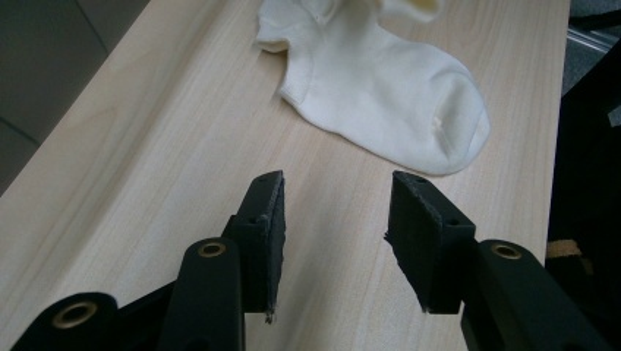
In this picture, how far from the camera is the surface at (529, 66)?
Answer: approx. 20.9 cm
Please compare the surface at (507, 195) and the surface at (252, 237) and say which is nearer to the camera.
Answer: the surface at (252, 237)
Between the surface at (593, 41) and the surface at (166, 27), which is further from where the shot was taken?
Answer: the surface at (593, 41)
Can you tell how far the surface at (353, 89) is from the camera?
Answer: approx. 18.4 cm
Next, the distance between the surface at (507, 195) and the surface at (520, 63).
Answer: approx. 9.7 cm
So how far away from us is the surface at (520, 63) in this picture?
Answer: approx. 20.9 cm
